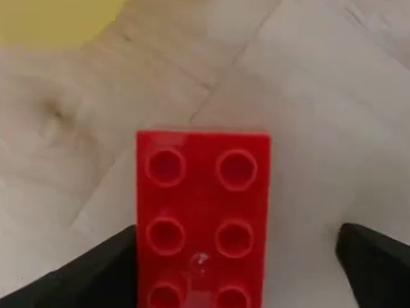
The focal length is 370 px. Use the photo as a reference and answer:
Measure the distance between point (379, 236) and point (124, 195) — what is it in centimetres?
6.7

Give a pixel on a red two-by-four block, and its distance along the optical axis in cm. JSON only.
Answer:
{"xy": [203, 253], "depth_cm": 9.0}

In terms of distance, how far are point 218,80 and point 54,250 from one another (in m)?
0.064

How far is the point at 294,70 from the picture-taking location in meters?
0.093

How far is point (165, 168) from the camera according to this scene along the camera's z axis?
3.42 inches

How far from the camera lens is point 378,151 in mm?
95

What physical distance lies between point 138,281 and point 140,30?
0.061 m

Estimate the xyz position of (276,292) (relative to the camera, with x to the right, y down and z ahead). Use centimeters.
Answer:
(2.0, 3.9, 10.2)

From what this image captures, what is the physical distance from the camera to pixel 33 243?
101 mm

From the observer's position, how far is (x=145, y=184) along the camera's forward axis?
0.286 feet

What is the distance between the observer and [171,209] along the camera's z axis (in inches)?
3.47

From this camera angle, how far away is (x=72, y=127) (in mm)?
96

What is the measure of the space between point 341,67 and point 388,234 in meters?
0.046

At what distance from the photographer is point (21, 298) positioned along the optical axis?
0.062 m

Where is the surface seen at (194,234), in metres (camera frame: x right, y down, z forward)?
(-0.003, 0.019, 0.089)
